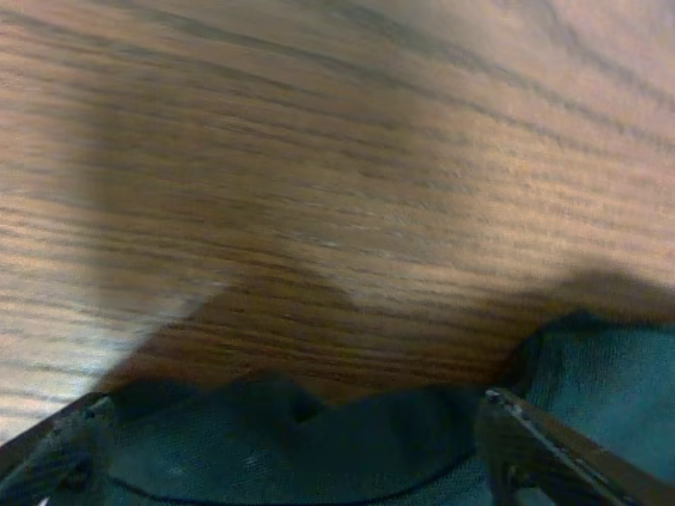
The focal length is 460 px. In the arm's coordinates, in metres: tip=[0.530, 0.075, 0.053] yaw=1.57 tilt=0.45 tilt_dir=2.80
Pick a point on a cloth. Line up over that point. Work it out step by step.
Cloth: pixel (308, 450)
Going straight down, the gripper lands at: (266, 346)
Offset right in the image ~ 0.012 m
Offset up in the image ~ -0.029 m
Image right, in the arm's axes = (cos(yaw), sin(yaw)) = (cos(1.57), sin(1.57)) = (0.001, 1.000)
Image up, in the arm's axes = (-sin(yaw), cos(yaw)) = (-1.000, 0.001)
Move = offset right * image right + offset up * image up = 0.012 * (0.001, 1.000) + (-0.029) * (-1.000, 0.001) = (0.029, 0.012) m
Target = tip + move = (0.530, 0.075) + (0.029, 0.012) = (0.559, 0.087) m
Length of the move = sqrt(0.029**2 + 0.012**2) = 0.031 m
Lined up already (within 0.02 m)? 0.031 >= 0.02, so no
